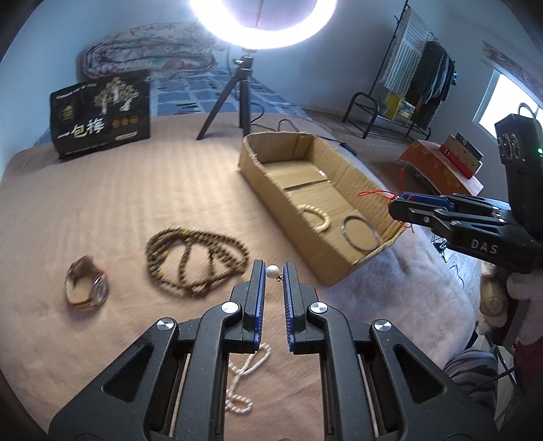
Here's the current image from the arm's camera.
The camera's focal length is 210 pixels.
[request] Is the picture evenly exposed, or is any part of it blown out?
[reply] Most of it is clearly exposed, but the glowing ring at the top is blown out to white.
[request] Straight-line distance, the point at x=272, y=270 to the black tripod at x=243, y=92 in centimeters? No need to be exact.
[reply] Around 35 cm.
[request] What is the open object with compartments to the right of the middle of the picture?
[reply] It is a light wooden tray or box divided into sections, with a few bracelet-like rings inside.
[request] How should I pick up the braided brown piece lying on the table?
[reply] Gently, by one of its strands.
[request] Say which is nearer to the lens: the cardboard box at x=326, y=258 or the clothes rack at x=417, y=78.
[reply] The cardboard box.
